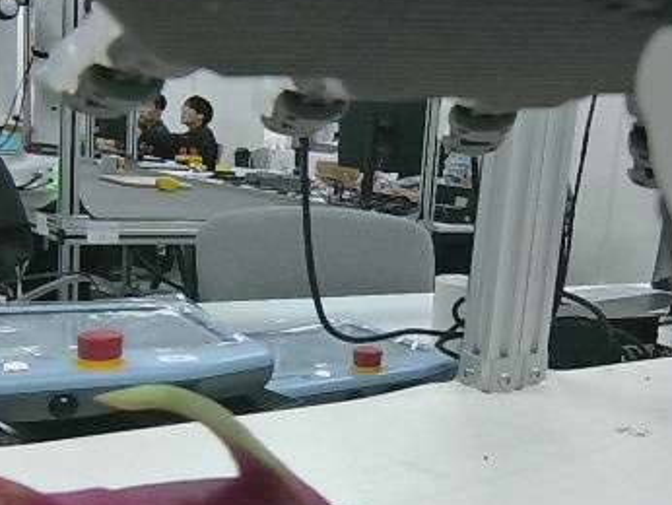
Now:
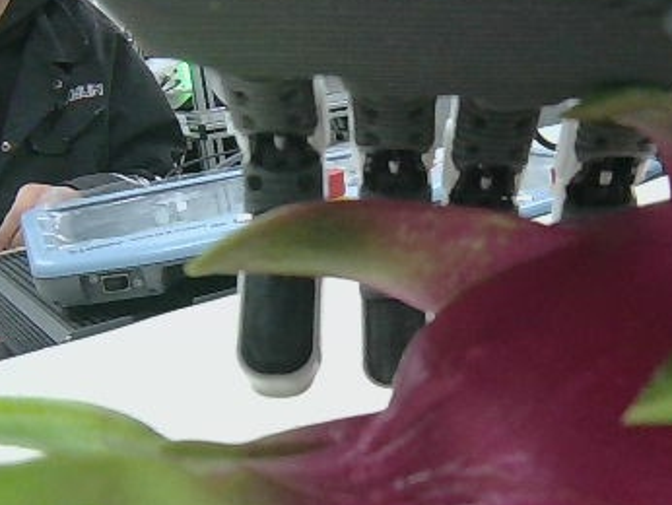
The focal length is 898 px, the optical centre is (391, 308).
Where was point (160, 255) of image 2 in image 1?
out of view
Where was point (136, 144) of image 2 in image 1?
out of view
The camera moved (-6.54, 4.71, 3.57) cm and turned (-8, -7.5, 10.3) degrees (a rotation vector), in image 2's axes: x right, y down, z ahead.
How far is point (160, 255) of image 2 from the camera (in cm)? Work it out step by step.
In image 1: out of view, so can't triangulate
Estimated depth: about 50.6 cm
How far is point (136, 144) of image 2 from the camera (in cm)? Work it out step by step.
In image 1: out of view, so can't triangulate
Estimated depth: about 117.3 cm
